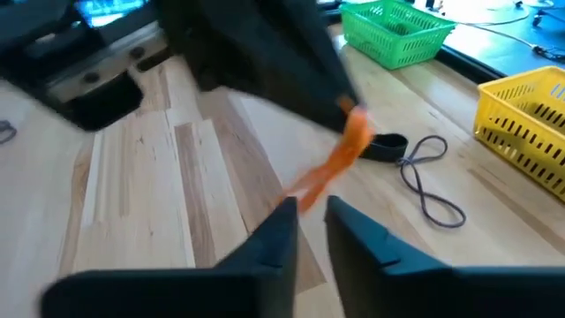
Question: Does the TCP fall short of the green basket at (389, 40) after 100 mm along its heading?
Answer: Yes

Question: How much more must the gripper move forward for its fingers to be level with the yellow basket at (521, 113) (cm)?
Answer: 15.8 cm

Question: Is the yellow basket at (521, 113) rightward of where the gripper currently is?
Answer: Yes

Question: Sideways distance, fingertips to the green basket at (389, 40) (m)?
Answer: 0.130 m right

